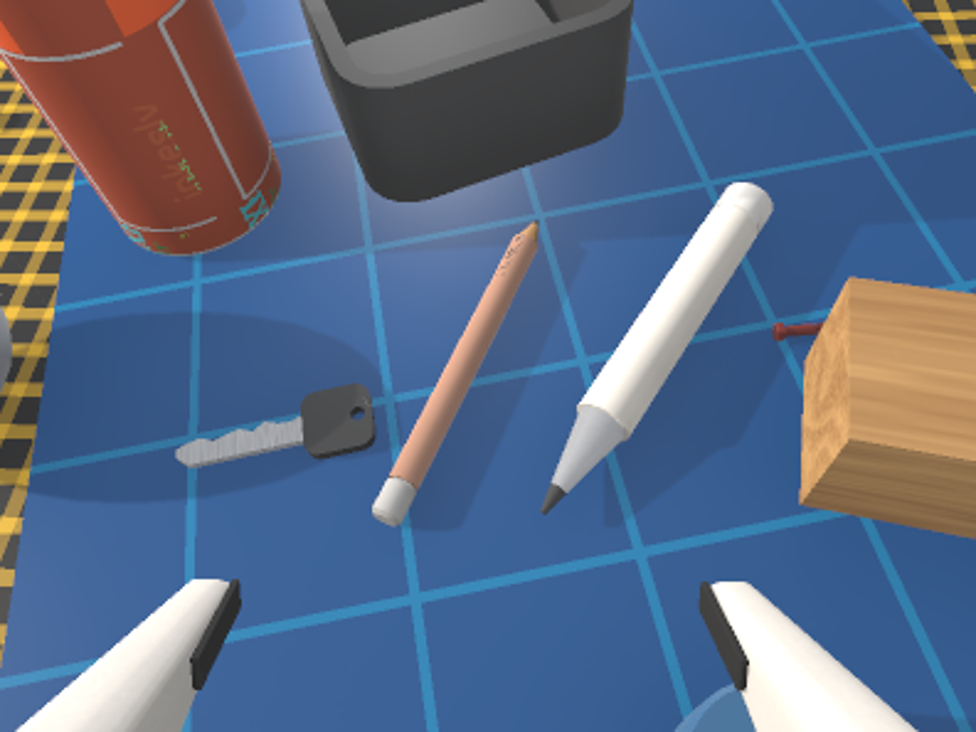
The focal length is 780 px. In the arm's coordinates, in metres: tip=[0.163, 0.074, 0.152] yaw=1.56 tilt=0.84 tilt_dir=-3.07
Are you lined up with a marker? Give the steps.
Marker: pixel (661, 333)
Where the gripper would land if lowered straight down: (504, 690)
Offset right in the picture ≈ 0.042 m
Offset up in the picture ≈ 0.080 m
Picture right, in the arm's axes = (cos(yaw), sin(yaw)) = (cos(1.56), sin(1.56)) = (0.011, 1.000)
Picture up, in the arm's axes = (-sin(yaw), cos(yaw)) = (-1.000, 0.011)
Move = offset right * picture right + offset up * picture up = 0.042 * (0.011, 1.000) + 0.080 * (-1.000, 0.011) = (-0.080, 0.043) m
Goal = tip + move = (0.163, 0.074) + (-0.080, 0.043) = (0.083, 0.117) m
Length of the move = sqrt((-0.080)^2 + 0.043^2) = 0.091 m
Lined up (within 0.02 m)? 0.091 >= 0.02, so no
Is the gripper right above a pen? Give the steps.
Pen: pixel (454, 380)
Where the gripper would land if lowered straight down: (504, 690)
Offset right in the picture ≈ -0.011 m
Offset up in the picture ≈ 0.073 m
Picture right, in the arm's axes = (cos(yaw), sin(yaw)) = (cos(1.56), sin(1.56)) = (0.011, 1.000)
Picture up, in the arm's axes = (-sin(yaw), cos(yaw)) = (-1.000, 0.011)
Move = offset right * picture right + offset up * picture up = -0.011 * (0.011, 1.000) + 0.073 * (-1.000, 0.011) = (-0.073, -0.010) m
Goal = tip + move = (0.163, 0.074) + (-0.073, -0.010) = (0.090, 0.064) m
Length of the move = sqrt((-0.073)^2 + (-0.010)^2) = 0.074 m
Lined up (within 0.02 m)? 0.074 >= 0.02, so no
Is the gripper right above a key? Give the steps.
Key: pixel (311, 430)
Where the gripper would land if lowered straight down: (504, 690)
Offset right in the picture ≈ -0.049 m
Offset up in the picture ≈ 0.062 m
Picture right, in the arm's axes = (cos(yaw), sin(yaw)) = (cos(1.56), sin(1.56)) = (0.011, 1.000)
Picture up, in the arm's axes = (-sin(yaw), cos(yaw)) = (-1.000, 0.011)
Move = offset right * picture right + offset up * picture up = -0.049 * (0.011, 1.000) + 0.062 * (-1.000, 0.011) = (-0.063, -0.048) m
Goal = tip + move = (0.163, 0.074) + (-0.063, -0.048) = (0.100, 0.026) m
Length of the move = sqrt((-0.063)^2 + (-0.048)^2) = 0.079 m
Lined up (within 0.02 m)? 0.079 >= 0.02, so no
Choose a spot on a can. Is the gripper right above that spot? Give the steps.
Can: pixel (102, 33)
Where the gripper would land if lowered straight down: (504, 690)
Offset right in the picture ≈ -0.083 m
Offset up in the picture ≈ 0.125 m
Picture right, in the arm's axes = (cos(yaw), sin(yaw)) = (cos(1.56), sin(1.56)) = (0.011, 1.000)
Picture up, in the arm's axes = (-sin(yaw), cos(yaw)) = (-1.000, 0.011)
Move = offset right * picture right + offset up * picture up = -0.083 * (0.011, 1.000) + 0.125 * (-1.000, 0.011) = (-0.126, -0.082) m
Goal = tip + move = (0.163, 0.074) + (-0.126, -0.082) = (0.037, -0.008) m
Length of the move = sqrt((-0.126)^2 + (-0.082)^2) = 0.150 m
Lined up (within 0.02 m)? 0.150 >= 0.02, so no
